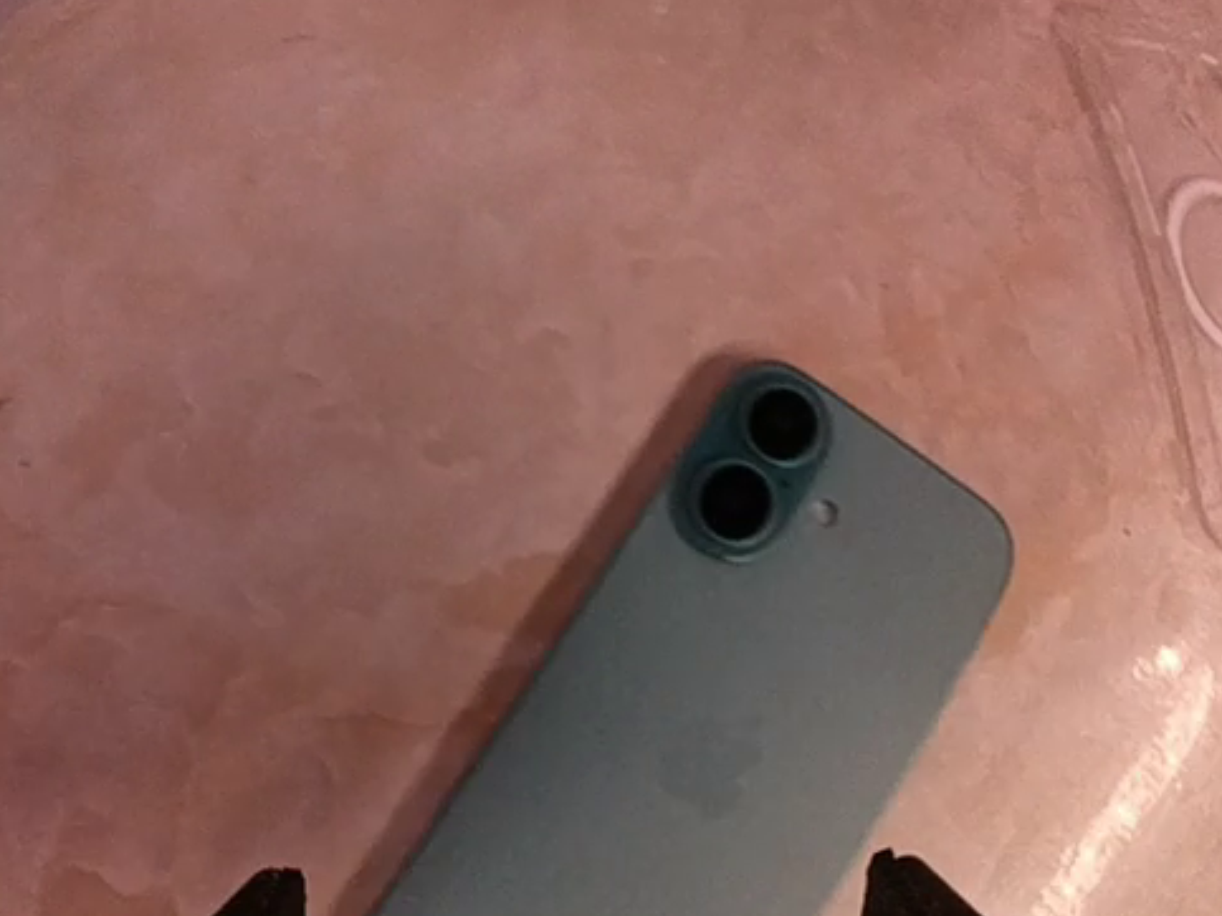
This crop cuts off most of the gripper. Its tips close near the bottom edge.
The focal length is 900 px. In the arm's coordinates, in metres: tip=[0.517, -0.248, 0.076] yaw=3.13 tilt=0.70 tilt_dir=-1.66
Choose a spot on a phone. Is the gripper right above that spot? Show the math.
Phone: pixel (679, 790)
Going straight down, the gripper lands at: (563, 830)
Gap right in the image ≈ 0.022 m
Gap up in the image ≈ 0.007 m
Image right, in the arm's axes = (cos(yaw), sin(yaw)) = (cos(3.13), sin(3.13)) = (-1.000, 0.012)
Image up, in the arm's axes = (-sin(yaw), cos(yaw)) = (-0.012, -1.000)
Move = gap right × image right + gap up × image up = 0.022 × (-1.000, 0.012) + 0.007 × (-0.012, -1.000) = (-0.022, -0.007) m
New position = tip + move = (0.517, -0.248) + (-0.022, -0.007) = (0.495, -0.255) m
Length of the move = √((-0.022)² + (-0.007)²) = 0.023 m
Lined up (within 0.02 m)? 0.023 ≥ 0.02, so no
